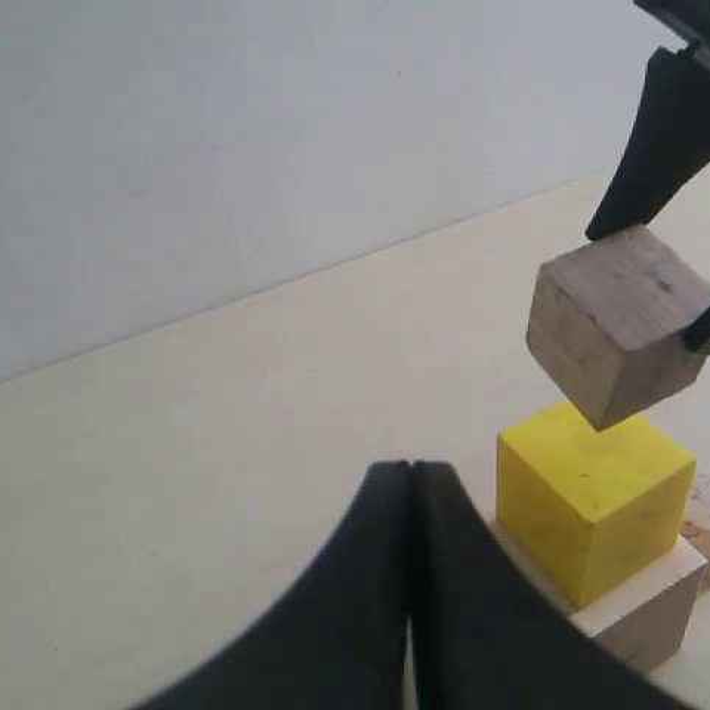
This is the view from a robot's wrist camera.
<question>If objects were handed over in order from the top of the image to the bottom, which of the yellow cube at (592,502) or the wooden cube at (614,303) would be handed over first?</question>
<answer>the wooden cube</answer>
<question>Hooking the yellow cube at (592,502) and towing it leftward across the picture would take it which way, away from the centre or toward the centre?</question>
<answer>toward the centre</answer>
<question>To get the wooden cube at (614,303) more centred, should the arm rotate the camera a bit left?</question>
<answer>no</answer>
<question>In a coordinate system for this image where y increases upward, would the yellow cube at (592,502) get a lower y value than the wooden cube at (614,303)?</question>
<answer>yes</answer>
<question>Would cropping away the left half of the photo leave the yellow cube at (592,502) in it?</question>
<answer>yes</answer>
